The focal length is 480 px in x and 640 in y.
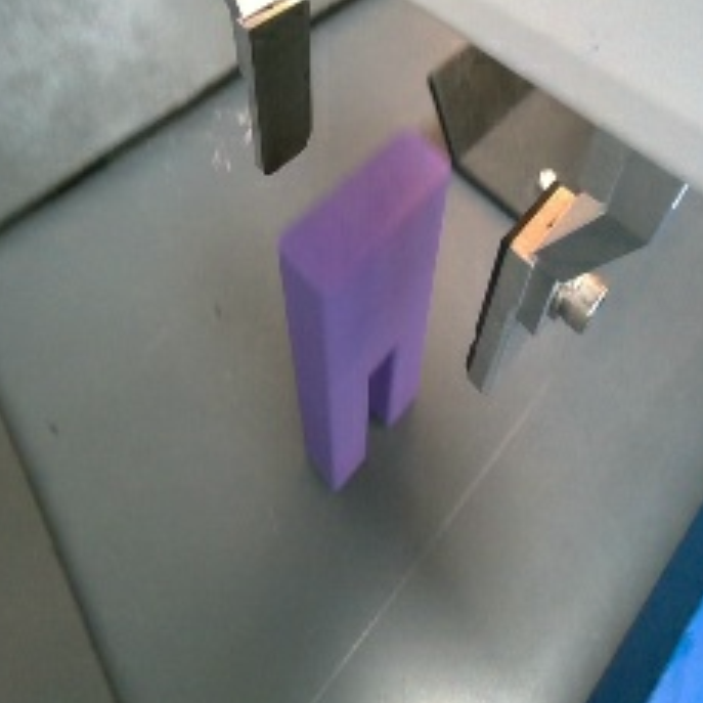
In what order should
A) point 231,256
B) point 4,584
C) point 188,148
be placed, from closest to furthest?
point 4,584 → point 231,256 → point 188,148

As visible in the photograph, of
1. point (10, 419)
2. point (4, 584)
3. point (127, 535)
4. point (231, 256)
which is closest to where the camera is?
point (4, 584)

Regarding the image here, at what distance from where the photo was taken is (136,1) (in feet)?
0.939

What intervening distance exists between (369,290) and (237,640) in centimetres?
11.4

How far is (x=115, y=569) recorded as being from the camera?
0.190 metres

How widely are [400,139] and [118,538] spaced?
0.161 meters

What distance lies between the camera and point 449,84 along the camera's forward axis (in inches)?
10.71

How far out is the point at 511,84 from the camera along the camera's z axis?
0.981ft

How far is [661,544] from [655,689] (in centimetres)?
7.9

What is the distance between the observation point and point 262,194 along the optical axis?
0.279m

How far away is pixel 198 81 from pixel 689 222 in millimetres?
303

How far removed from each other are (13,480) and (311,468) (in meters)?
0.122

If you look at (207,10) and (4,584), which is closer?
(4,584)

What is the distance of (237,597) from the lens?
7.34 inches

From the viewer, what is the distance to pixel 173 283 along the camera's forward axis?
25.2 cm

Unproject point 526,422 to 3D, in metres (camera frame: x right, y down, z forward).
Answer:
(0.079, 0.024, 0.218)

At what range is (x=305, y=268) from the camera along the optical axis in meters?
0.125

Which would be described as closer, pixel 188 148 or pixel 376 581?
pixel 376 581

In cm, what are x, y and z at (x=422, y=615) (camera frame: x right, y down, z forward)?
(2.7, 7.5, 18.4)

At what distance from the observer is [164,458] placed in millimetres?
210

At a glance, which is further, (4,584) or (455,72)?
(455,72)

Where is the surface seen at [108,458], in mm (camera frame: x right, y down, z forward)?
(-107, 36, 210)

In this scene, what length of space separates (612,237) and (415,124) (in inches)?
9.23
